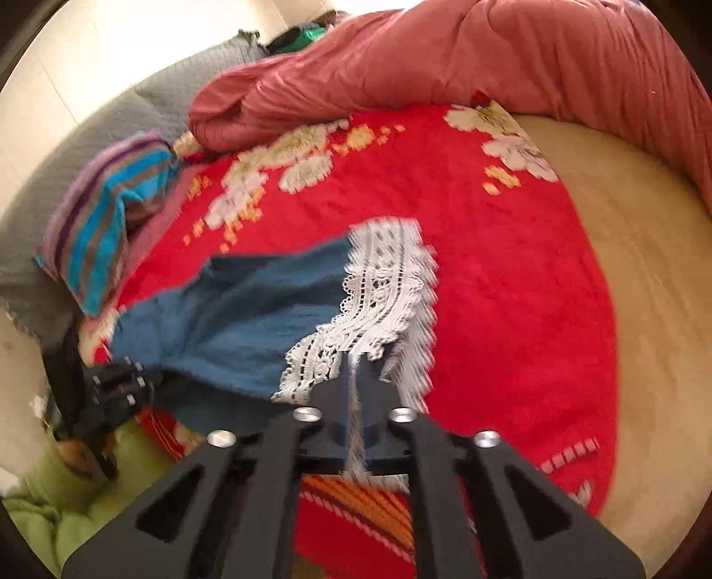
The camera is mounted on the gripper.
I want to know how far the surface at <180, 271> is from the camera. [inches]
17.5 inches
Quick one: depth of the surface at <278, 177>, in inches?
18.9 inches
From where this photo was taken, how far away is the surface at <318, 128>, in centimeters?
55.2 centimeters
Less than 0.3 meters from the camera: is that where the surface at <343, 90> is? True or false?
false
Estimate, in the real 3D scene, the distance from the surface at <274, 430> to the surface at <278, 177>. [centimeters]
50.3 centimeters
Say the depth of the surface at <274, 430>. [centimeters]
7.0 centimeters
